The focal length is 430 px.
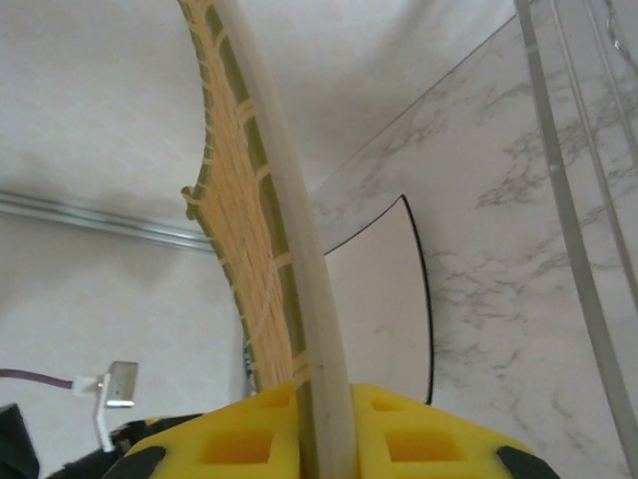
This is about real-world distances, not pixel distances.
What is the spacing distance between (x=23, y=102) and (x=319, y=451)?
603mm

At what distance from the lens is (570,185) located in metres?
0.321

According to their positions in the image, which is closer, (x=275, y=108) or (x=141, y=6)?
(x=275, y=108)

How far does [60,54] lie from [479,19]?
42.3cm

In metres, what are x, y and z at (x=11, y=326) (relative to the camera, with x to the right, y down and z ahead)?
(-0.495, 0.140, 0.699)

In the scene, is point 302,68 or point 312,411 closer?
point 312,411

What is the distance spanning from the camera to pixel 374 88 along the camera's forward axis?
0.497 metres

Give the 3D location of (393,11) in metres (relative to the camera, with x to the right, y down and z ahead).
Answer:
(0.071, -0.215, 0.401)

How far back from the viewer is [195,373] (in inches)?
32.36

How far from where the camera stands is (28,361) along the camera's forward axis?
696 mm

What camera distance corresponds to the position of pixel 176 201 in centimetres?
75.5

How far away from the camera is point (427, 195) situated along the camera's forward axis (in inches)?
18.30

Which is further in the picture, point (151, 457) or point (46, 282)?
point (46, 282)

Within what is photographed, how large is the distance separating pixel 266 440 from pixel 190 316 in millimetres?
831

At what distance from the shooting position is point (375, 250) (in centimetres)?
52.5

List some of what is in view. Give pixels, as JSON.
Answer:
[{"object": "yellow plate", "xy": [255, 223]}]

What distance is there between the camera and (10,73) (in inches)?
18.51

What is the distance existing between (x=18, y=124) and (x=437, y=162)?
0.524 meters
